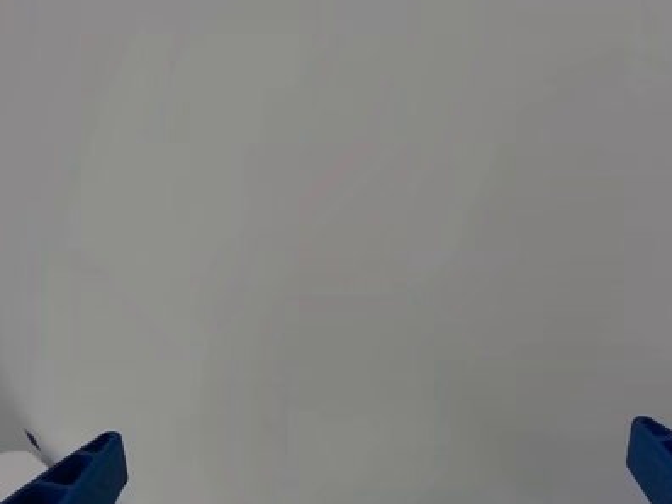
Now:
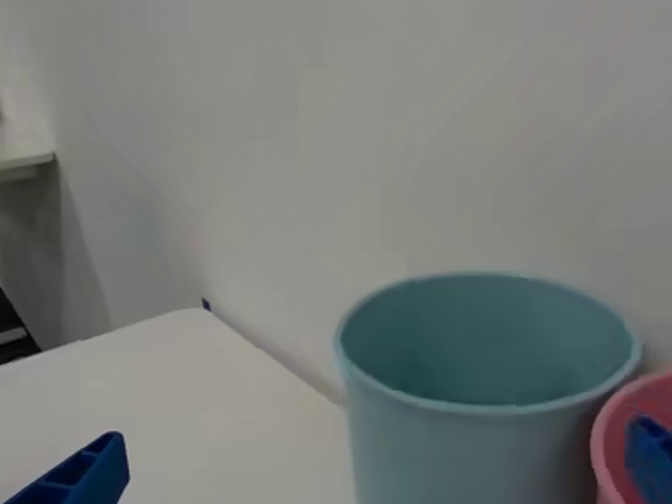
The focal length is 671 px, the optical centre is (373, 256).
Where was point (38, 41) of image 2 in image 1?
out of view
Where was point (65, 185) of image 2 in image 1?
out of view
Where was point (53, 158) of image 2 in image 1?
out of view
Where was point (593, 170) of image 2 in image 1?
[602, 394]
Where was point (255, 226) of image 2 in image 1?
[59, 360]
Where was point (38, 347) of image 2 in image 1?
out of view
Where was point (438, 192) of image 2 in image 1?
[300, 371]
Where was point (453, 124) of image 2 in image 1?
[305, 267]
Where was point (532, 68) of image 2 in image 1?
[442, 181]
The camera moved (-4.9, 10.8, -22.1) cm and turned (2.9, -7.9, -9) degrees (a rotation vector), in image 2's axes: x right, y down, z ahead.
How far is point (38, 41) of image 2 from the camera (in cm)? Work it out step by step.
In image 1: out of view, so can't triangulate
Depth ~ 131.1 cm
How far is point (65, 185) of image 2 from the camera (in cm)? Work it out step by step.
In image 1: out of view, so can't triangulate
Depth ~ 143.6 cm
